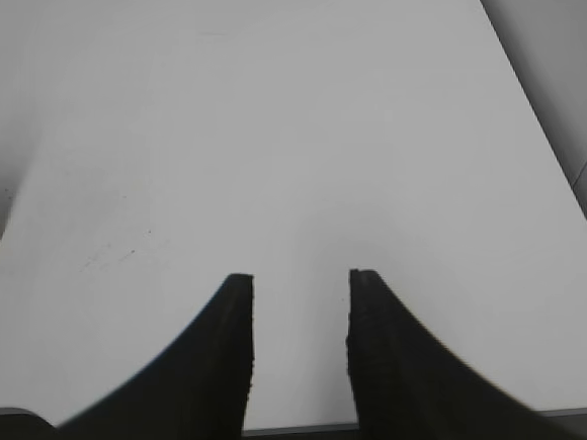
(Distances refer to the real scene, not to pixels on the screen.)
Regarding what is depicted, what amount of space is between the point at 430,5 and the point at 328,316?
440 millimetres

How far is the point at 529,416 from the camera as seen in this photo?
6.5 centimetres

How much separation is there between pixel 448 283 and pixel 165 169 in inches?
10.79

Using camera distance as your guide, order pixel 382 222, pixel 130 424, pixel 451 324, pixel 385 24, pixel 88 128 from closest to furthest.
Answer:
pixel 130 424 < pixel 451 324 < pixel 382 222 < pixel 88 128 < pixel 385 24

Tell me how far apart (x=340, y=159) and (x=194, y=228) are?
15.0 cm

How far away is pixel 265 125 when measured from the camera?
0.500 m

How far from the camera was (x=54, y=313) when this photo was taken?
389mm

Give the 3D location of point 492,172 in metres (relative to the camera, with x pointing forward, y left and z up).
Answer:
(0.453, -0.183, 0.044)

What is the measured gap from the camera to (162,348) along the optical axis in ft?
1.212

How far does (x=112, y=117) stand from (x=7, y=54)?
18.4 cm

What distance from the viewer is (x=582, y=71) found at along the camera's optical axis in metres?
0.452

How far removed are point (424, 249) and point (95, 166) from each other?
312mm

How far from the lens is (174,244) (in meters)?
0.422

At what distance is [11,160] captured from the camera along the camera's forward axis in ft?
1.590

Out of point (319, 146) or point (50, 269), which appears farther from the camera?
point (319, 146)

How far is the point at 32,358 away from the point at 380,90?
399 mm

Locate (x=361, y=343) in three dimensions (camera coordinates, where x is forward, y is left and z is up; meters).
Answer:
(0.102, -0.014, -0.025)

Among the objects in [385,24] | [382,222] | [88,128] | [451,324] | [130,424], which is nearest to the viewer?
[130,424]

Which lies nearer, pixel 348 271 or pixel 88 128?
pixel 348 271

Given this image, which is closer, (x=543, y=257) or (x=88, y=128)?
(x=543, y=257)

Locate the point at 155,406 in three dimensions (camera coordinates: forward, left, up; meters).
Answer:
(0.069, 0.019, -0.025)

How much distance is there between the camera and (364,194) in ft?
1.460

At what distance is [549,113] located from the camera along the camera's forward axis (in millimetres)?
510
